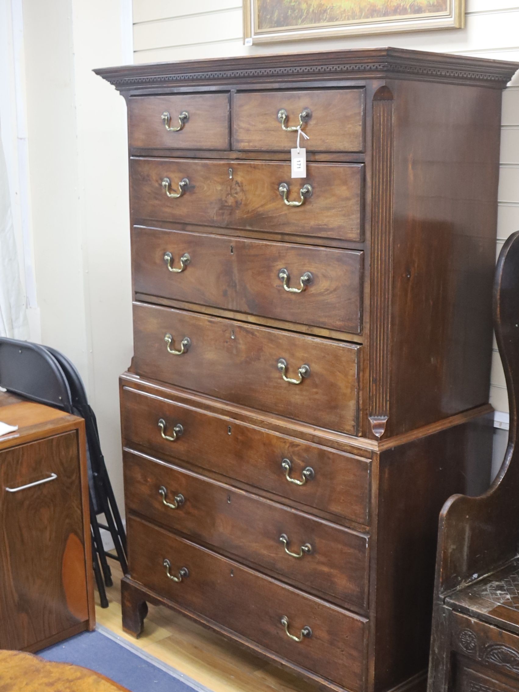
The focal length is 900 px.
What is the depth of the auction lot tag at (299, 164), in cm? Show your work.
Edges: (298, 147), (298, 178)
Physical size ≈ 7.1 cm
Apparent size = 178 - 147 = 31 px
Depth = focal length × physical size / apparent size = 900 × 7.1 / 31 = 206.1 cm
